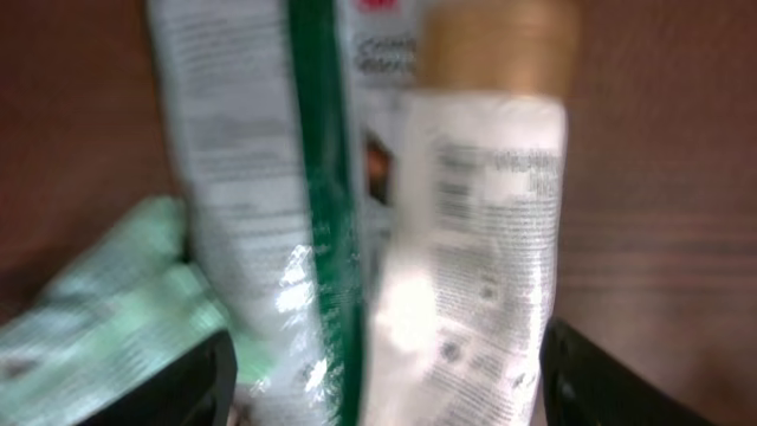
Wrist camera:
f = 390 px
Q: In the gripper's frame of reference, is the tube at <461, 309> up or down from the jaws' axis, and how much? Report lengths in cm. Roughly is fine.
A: Move the gripper 3 centimetres down.
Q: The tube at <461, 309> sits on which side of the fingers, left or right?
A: Right, I think.
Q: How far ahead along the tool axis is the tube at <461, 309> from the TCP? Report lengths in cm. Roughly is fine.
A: 5 centimetres more.
